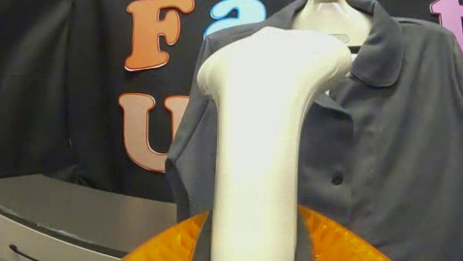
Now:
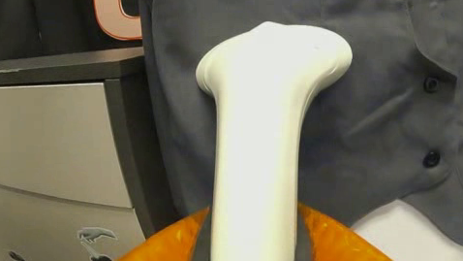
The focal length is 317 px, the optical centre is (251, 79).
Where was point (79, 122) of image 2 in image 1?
out of view
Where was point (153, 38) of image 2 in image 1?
out of view
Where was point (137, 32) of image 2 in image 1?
[160, 167]
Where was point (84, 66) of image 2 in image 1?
out of view
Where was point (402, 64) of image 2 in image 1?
out of view
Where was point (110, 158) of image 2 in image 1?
out of view
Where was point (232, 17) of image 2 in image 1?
hidden
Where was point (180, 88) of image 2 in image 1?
out of view
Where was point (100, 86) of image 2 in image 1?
out of view
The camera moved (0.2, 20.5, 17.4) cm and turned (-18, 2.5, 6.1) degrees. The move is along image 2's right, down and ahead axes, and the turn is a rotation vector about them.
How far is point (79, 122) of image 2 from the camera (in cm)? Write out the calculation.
In image 1: out of view, so can't triangulate
Estimated depth ≈ 27.3 cm
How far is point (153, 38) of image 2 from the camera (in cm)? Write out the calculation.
In image 1: out of view, so can't triangulate
Estimated depth ≈ 25.3 cm
